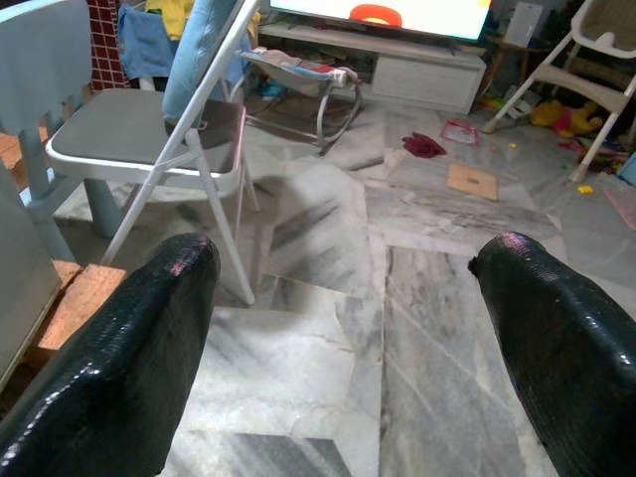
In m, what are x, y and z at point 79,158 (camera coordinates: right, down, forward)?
(-0.476, -0.153, 0.800)

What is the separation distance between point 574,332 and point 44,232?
104.6 centimetres

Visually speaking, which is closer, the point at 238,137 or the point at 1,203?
the point at 1,203

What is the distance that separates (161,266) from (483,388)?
107.1 cm

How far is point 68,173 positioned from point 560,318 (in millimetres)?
930

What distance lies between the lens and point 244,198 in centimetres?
143.4

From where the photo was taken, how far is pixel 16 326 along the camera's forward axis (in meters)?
0.658

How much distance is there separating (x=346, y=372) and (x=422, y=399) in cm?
18.8

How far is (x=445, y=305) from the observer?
3.850 feet

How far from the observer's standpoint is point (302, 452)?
824 mm

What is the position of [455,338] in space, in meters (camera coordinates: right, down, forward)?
(0.371, 0.279, 1.088)

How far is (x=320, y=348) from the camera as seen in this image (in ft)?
3.318

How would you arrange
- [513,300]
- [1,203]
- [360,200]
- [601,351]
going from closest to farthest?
[601,351]
[513,300]
[1,203]
[360,200]

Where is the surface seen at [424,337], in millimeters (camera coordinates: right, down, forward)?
(285, 274, 1078)

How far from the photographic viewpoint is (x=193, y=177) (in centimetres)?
83.2

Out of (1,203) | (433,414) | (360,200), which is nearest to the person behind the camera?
(1,203)

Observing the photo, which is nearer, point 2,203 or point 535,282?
point 535,282

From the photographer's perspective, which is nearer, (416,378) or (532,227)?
(416,378)

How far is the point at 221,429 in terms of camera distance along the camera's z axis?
2.743ft

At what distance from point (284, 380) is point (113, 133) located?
67.5 centimetres

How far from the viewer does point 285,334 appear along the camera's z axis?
1.030m

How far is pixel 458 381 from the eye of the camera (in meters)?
0.989

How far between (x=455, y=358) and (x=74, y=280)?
0.912 metres
